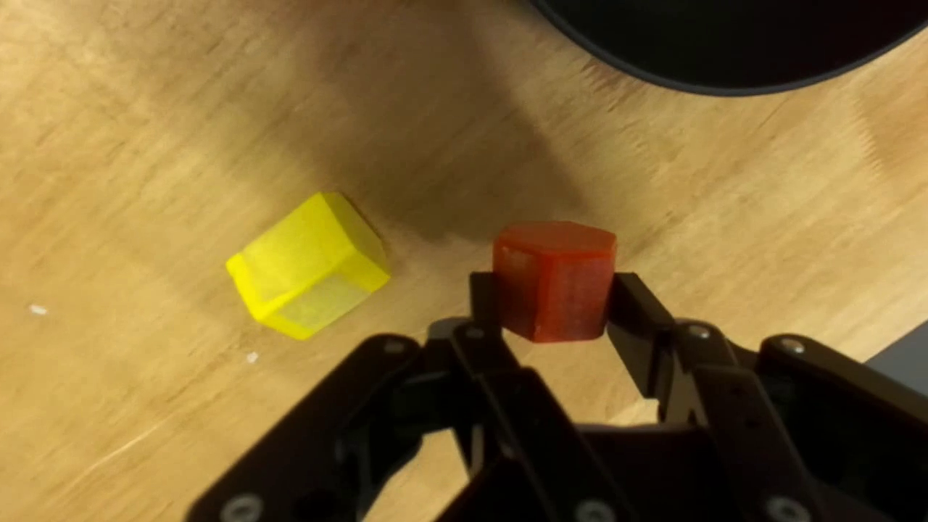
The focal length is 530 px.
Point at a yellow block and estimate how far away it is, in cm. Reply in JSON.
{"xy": [304, 264], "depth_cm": 16.9}
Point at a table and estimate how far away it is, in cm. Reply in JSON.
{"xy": [145, 391], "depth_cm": 21.8}
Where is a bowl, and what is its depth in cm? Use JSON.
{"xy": [733, 48], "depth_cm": 16.0}
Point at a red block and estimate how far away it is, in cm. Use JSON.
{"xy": [554, 283], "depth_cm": 15.1}
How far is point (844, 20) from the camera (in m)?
0.147
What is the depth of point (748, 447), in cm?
8.1
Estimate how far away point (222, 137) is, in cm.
18.3
